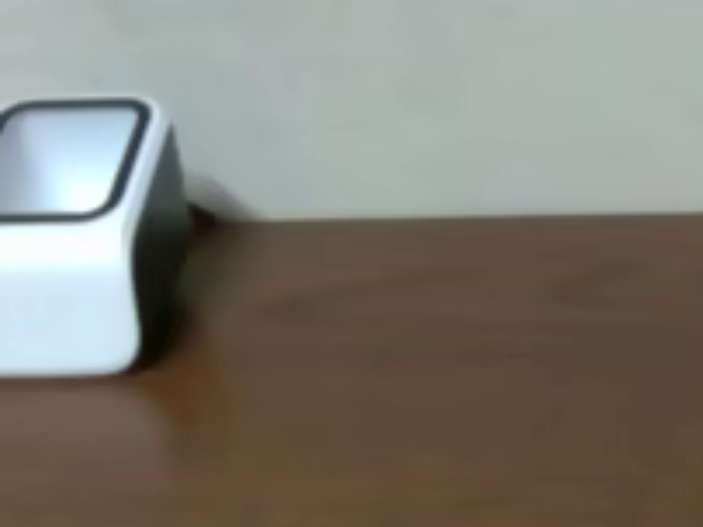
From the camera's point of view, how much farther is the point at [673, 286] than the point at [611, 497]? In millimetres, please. 141
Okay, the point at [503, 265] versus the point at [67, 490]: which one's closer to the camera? point at [67, 490]
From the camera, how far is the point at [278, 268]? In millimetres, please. 586
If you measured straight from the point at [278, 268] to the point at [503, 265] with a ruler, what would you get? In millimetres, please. 113
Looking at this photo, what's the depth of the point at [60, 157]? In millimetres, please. 533
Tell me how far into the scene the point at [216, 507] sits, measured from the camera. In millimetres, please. 409
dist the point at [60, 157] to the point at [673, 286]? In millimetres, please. 284
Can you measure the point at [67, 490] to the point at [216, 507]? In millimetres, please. 58
